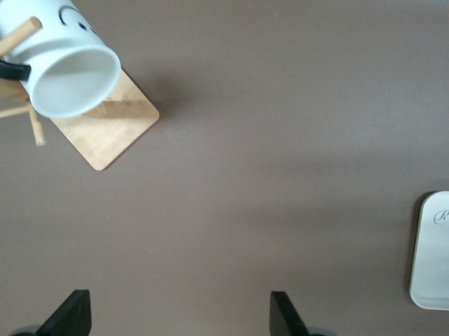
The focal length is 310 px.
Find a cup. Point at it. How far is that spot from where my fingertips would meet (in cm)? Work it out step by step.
Where the fingertips would meet: pixel (180, 307), depth ≈ 16.4 cm
Cup: pixel (68, 75), depth ≈ 28.6 cm
Ahead = object depth − fingertip depth = 28.6 − 16.4 = 12.2 cm
Right of the fingertips ≈ -11.3 cm
Down from the fingertips ≈ -17.3 cm
Total distance = √(ahead² + right² + down²) = √(12.2² + (-11.3)² + (-17.3)²) = 24.0 cm
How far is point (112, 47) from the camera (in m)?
0.545
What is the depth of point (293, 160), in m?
0.548
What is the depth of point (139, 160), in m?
0.570
